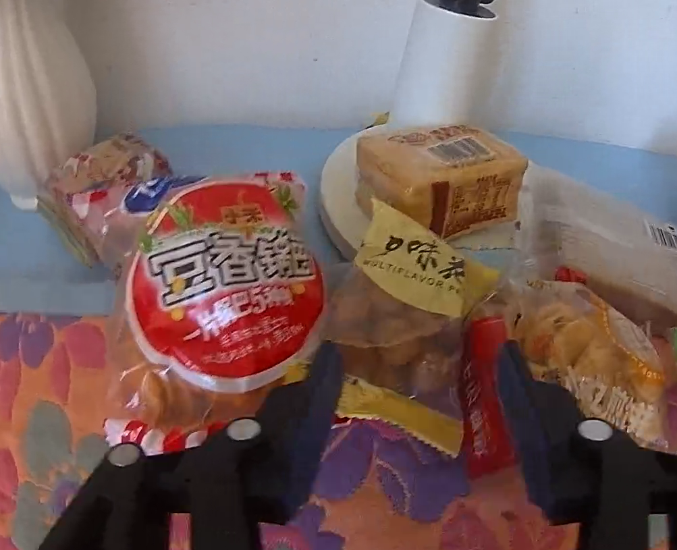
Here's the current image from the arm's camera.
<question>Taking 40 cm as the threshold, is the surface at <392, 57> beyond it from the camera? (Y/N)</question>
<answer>N</answer>
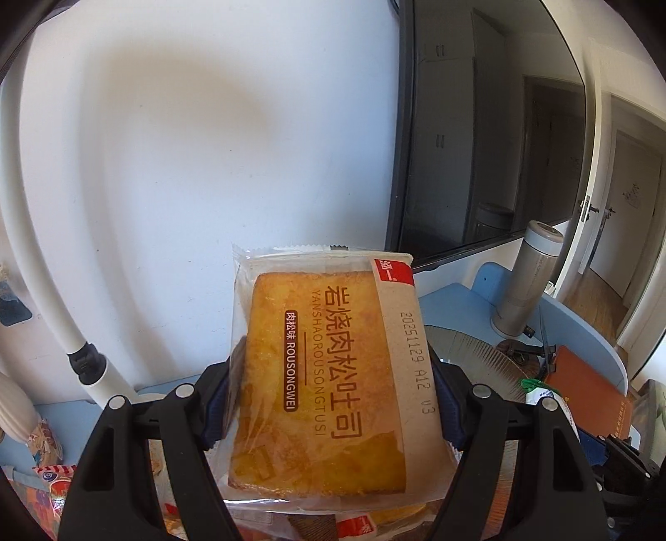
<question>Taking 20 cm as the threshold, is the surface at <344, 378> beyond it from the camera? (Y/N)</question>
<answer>N</answer>
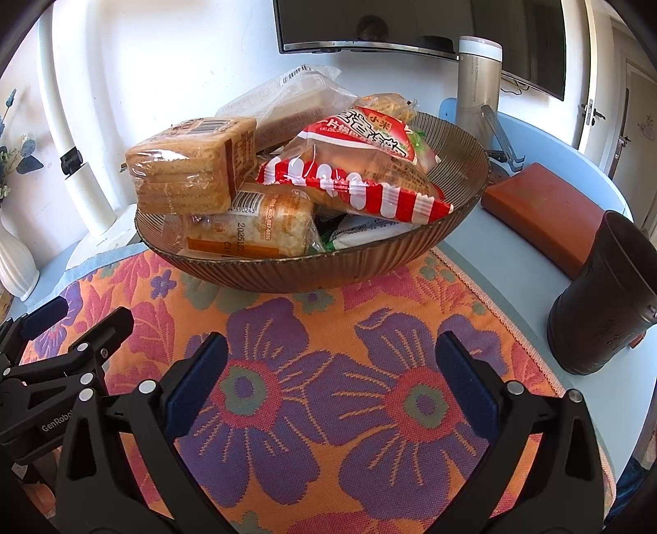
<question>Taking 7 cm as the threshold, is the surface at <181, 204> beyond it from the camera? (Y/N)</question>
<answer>Y</answer>
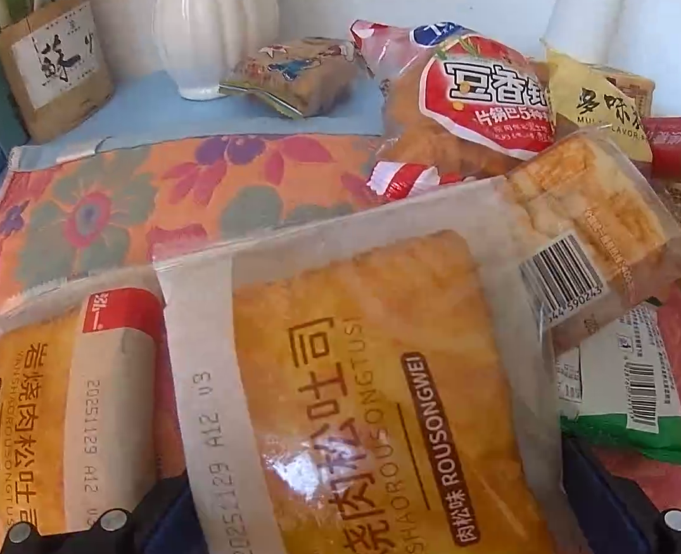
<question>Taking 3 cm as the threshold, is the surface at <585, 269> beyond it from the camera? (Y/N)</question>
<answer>Y</answer>
